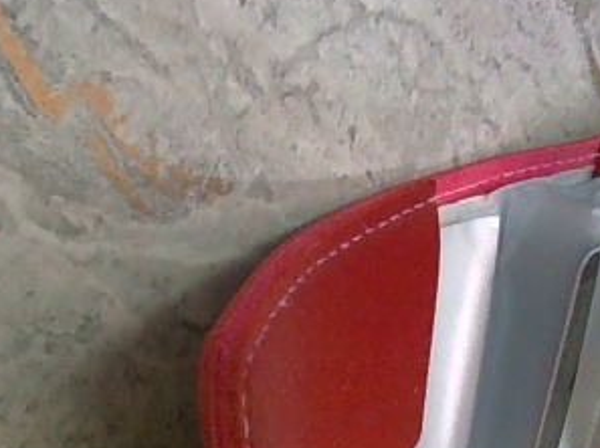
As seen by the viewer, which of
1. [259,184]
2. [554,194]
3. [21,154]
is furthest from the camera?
[554,194]

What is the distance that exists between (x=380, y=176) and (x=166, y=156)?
0.035 m

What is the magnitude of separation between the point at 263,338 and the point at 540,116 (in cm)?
6.7

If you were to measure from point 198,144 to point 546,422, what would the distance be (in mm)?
73

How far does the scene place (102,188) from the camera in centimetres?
7.4

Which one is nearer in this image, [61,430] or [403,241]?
[61,430]

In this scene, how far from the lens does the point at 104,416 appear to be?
0.270ft

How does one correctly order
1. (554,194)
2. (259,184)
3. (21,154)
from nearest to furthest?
(21,154) < (259,184) < (554,194)

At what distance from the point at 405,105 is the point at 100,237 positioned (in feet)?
0.150

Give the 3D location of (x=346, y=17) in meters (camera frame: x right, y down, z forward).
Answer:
(0.005, -0.023, 0.091)

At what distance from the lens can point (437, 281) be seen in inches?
4.36

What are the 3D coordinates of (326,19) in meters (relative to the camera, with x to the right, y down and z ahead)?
(0.003, -0.022, 0.089)

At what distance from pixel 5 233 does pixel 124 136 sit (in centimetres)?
1.4

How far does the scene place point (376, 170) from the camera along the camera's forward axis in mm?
103

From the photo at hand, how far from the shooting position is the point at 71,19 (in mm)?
67

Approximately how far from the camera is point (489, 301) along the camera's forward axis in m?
0.121

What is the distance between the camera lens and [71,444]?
80mm

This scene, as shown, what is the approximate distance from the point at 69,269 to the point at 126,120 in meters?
0.015

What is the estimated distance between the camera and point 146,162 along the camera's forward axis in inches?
3.03

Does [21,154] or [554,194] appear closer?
[21,154]

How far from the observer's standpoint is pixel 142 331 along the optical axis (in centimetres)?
8.3

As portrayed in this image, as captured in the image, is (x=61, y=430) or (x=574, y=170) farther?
(x=574, y=170)

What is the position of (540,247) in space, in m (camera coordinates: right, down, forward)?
(0.034, 0.004, 0.115)
